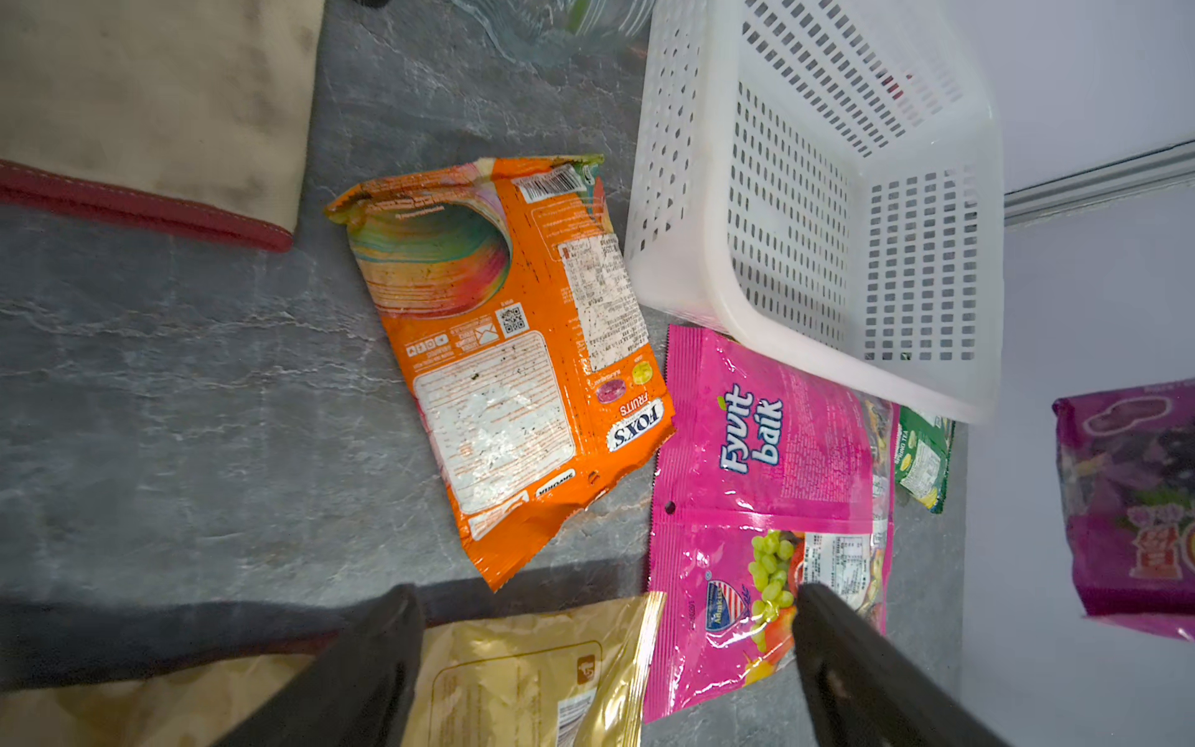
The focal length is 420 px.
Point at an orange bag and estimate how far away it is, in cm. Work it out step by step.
Pixel: (483, 244)
Endpoints: (456, 166), (593, 500)
Size in pixels = √((593 − 456)² + (500 − 166)²) = 361 px
Physical size ≈ 15.9 cm
Depth = focal length × physical size / size in pixels = 420 × 15.9 / 361 = 18.5 cm
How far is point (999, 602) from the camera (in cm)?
56.5
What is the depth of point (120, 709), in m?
0.12
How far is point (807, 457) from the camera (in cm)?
29.2
